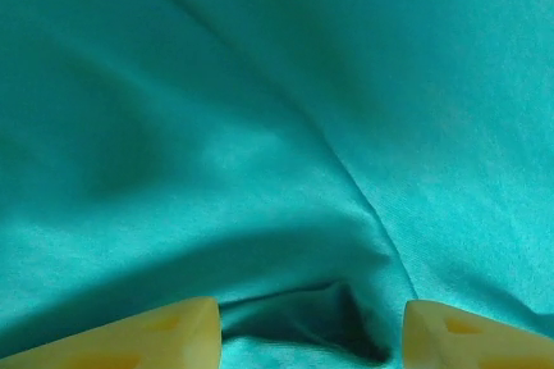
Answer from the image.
* **Fingers up or down in cam image for the cloth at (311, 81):** Up.
